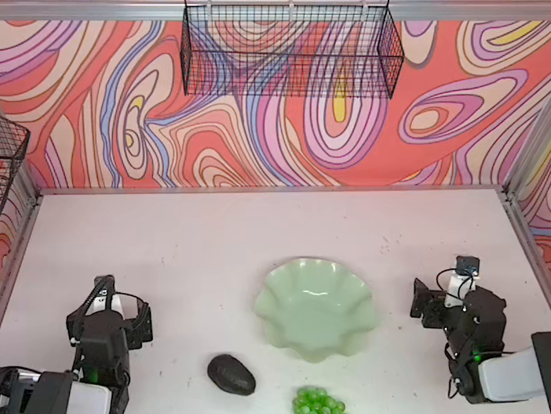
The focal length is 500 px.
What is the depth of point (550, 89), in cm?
108.1
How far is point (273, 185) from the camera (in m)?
1.273
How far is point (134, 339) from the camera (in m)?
0.875
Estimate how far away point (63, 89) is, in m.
1.065
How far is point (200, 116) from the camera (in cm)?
112.3
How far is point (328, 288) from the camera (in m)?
1.024
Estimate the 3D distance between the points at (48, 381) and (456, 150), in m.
1.057
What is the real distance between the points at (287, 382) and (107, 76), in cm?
71.2
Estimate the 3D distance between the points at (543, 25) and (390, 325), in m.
0.649
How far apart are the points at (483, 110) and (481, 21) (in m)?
0.214
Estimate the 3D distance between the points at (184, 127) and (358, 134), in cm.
39.9
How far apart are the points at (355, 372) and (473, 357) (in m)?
0.233
